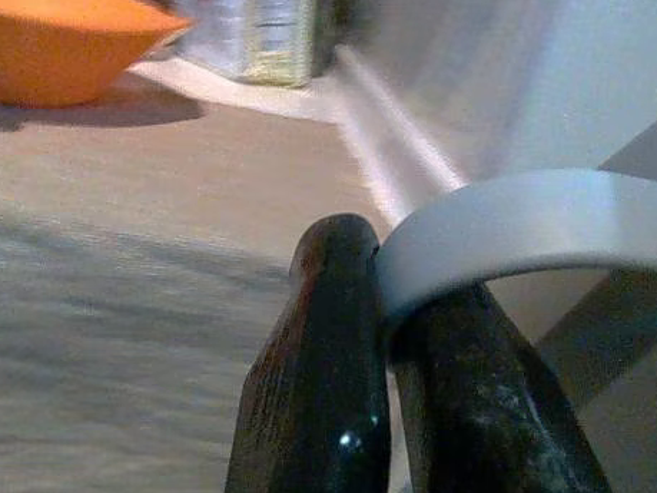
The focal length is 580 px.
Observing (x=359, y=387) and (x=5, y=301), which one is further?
(x=5, y=301)

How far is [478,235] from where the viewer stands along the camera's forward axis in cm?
6.5

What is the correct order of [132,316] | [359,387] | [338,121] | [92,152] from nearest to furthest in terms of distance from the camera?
[359,387]
[132,316]
[92,152]
[338,121]

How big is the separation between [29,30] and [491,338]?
26.7 centimetres

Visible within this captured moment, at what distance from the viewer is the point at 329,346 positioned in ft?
0.21

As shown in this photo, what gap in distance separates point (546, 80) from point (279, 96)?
325 mm

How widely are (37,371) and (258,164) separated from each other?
14.5 centimetres

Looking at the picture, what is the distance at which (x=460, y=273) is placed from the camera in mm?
66

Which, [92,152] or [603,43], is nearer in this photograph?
[603,43]

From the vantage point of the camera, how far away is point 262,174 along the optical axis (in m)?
0.30

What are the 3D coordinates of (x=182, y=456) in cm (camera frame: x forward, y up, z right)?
(26.2, -9.3, -6.5)

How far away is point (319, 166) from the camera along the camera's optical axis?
32.9 centimetres

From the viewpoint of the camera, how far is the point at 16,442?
253mm

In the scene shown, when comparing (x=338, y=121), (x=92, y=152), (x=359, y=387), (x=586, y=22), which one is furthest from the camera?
(x=338, y=121)

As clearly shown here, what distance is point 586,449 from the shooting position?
61 mm

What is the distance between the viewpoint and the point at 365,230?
0.09 meters

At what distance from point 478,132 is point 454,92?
0.05 metres

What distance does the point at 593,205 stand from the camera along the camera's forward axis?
0.209ft

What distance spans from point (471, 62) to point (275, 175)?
0.368 ft

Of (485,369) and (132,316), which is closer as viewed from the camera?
(485,369)

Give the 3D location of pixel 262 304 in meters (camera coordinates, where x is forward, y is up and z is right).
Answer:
(0.225, -0.022, -0.025)

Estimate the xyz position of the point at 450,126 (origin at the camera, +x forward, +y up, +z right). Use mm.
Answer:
(274, 57, 59)

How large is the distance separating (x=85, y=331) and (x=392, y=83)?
0.895 ft
